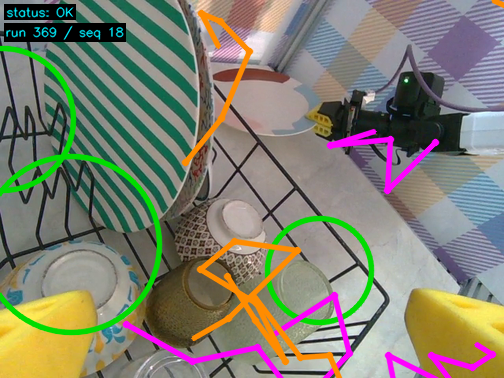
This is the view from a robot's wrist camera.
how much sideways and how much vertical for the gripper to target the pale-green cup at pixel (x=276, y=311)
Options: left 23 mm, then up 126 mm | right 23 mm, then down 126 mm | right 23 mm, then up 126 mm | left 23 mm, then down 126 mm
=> right 23 mm, then down 126 mm
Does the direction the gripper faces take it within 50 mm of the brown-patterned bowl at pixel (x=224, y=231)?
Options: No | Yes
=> No
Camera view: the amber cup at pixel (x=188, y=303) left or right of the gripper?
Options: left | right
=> left
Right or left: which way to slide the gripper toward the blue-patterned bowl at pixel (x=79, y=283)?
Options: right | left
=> left
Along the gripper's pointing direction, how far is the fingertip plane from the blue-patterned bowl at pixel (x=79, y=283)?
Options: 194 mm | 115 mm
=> 115 mm
